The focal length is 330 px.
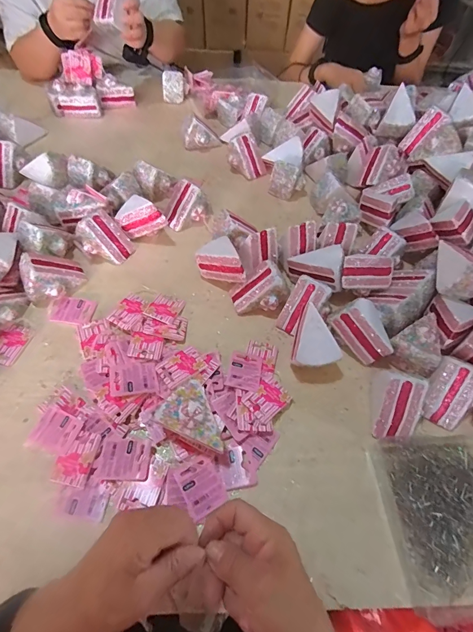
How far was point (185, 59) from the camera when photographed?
1.915 meters

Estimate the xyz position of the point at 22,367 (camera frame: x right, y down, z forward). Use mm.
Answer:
(-314, 75, 490)

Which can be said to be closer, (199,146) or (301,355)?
(301,355)

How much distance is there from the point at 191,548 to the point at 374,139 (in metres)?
0.841

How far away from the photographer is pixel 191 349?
19.45 inches

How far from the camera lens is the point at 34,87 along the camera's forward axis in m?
0.968

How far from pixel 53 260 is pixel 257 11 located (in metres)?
2.305

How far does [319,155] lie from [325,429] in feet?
2.039

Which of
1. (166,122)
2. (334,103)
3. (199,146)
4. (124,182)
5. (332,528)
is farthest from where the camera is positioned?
(166,122)

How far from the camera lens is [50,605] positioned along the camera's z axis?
0.785 ft

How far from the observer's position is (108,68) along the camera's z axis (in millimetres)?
1062

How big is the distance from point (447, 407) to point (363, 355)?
127 millimetres

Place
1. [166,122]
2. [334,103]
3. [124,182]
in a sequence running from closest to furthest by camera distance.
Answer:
[124,182] < [334,103] < [166,122]

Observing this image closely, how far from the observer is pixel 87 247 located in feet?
1.892

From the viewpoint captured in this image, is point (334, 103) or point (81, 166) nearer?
point (81, 166)

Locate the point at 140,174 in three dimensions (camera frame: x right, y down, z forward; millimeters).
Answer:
(-191, -282, 669)

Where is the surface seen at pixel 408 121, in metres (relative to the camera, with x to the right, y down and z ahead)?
(0.370, -0.416, 0.718)

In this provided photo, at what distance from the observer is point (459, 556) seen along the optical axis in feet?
1.258

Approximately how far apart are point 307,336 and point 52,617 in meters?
0.367

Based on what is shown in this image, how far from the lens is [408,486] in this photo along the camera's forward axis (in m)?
0.416

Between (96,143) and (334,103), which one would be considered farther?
(96,143)

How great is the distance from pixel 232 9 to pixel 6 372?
8.208 ft

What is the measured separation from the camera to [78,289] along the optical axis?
0.566 m
